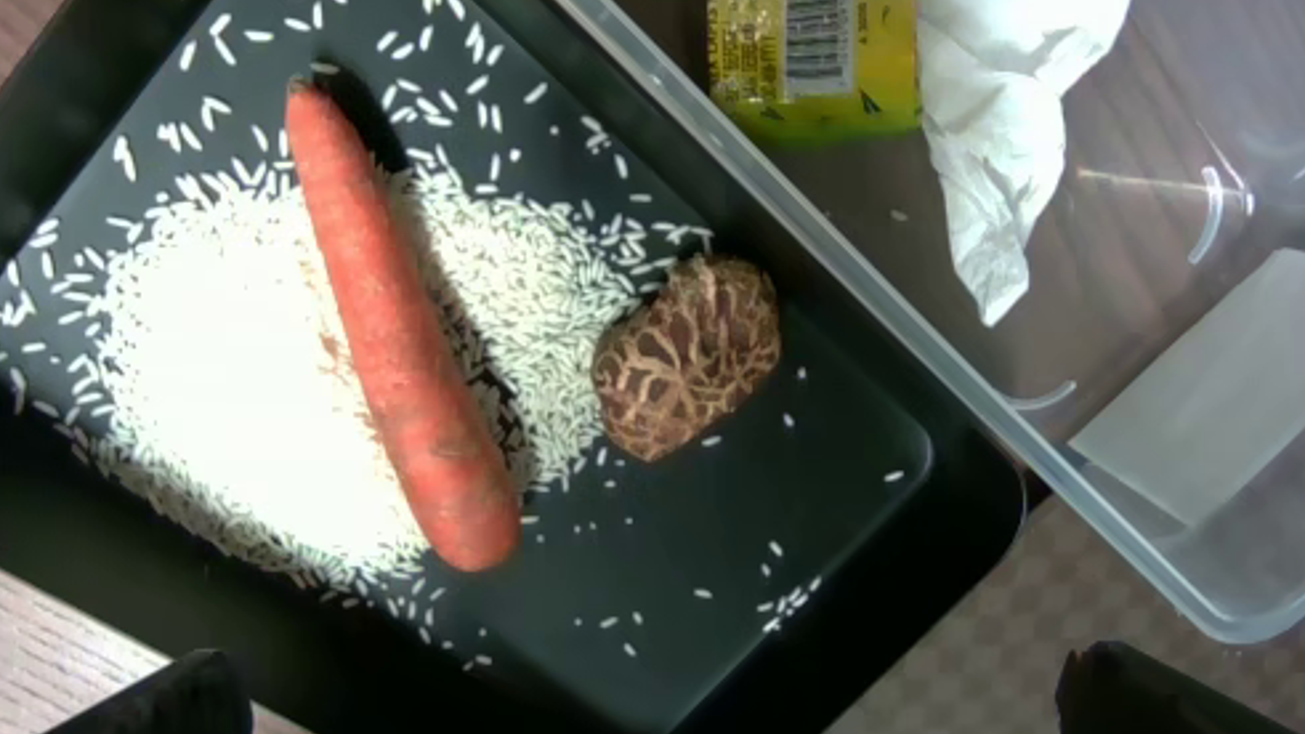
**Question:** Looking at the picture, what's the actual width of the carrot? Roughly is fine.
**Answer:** Around 2 centimeters

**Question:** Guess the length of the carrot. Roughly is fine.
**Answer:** Around 13 centimeters

